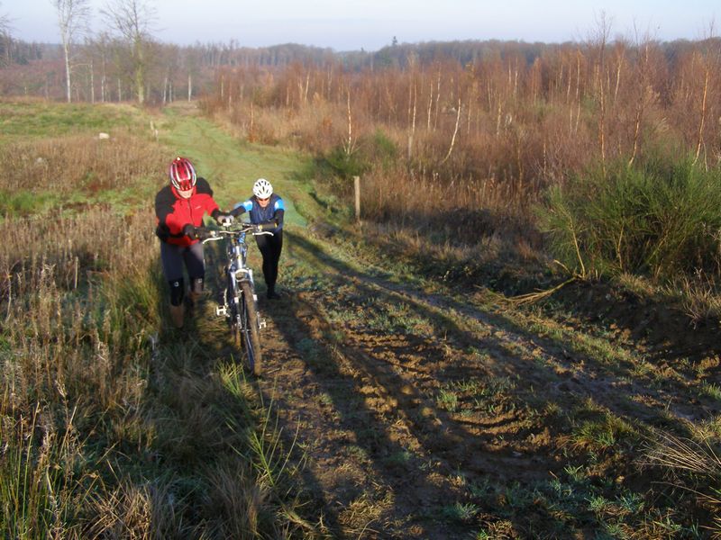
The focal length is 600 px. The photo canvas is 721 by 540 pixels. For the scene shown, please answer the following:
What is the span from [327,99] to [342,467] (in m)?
37.3

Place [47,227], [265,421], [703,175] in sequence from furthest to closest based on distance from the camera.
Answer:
[47,227] > [703,175] > [265,421]

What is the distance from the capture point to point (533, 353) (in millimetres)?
6039

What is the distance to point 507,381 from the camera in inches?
207

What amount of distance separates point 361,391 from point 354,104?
3115 centimetres

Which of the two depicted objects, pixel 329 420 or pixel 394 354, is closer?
pixel 329 420

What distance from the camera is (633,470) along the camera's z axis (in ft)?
12.5

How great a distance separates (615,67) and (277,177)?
40.0 ft

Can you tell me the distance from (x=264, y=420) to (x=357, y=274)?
208 inches

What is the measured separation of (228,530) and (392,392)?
215 cm

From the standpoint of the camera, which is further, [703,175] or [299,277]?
[299,277]

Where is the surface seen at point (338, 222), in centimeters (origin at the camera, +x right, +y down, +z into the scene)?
(-55, -117, 1495)

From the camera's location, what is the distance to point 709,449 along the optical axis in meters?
3.79

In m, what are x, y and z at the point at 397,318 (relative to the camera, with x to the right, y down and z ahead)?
(0.44, 0.57, 7.13)

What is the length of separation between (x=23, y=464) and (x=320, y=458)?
1.80m

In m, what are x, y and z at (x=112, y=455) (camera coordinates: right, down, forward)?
(-1.56, 1.17, 3.80)

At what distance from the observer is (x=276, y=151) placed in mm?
25875

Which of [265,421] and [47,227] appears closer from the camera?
[265,421]

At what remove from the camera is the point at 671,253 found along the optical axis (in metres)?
7.48

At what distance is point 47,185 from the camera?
52.8ft

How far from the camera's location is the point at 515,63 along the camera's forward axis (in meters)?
35.5

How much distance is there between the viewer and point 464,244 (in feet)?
36.0

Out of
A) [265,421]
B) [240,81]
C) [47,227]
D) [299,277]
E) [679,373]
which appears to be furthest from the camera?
[240,81]
